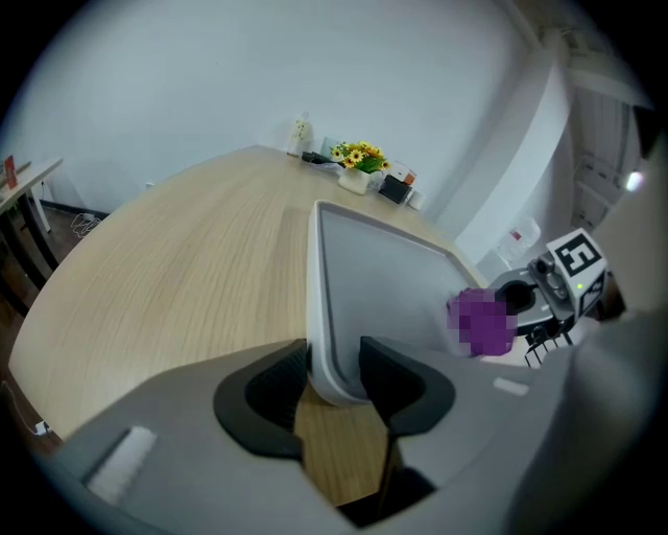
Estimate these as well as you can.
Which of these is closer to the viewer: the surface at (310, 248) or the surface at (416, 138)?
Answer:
the surface at (310, 248)
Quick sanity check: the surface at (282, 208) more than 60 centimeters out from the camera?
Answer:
no
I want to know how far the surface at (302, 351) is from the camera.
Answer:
9.3 centimeters
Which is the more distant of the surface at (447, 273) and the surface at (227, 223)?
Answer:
the surface at (447, 273)
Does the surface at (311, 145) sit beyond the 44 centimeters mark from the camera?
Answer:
yes
